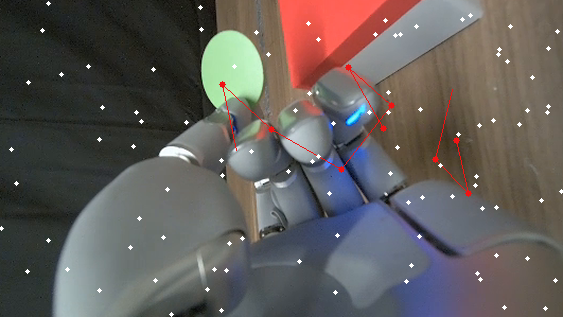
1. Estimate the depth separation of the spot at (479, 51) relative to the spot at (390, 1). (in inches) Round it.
1 in farther.
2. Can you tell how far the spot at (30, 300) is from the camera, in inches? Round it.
Approximately 18 in.
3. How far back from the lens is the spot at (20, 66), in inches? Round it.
It's about 19 in away.
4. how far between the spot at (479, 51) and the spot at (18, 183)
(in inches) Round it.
About 29 in.
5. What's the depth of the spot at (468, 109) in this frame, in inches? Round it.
It's roughly 7 in from the lens.
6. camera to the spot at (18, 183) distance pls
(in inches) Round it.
About 19 in from the camera.
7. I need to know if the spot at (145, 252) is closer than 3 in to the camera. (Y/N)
Y
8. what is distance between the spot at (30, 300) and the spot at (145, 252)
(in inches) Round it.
Close to 27 in.
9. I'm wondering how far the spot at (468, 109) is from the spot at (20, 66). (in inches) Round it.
Looks like 30 in.
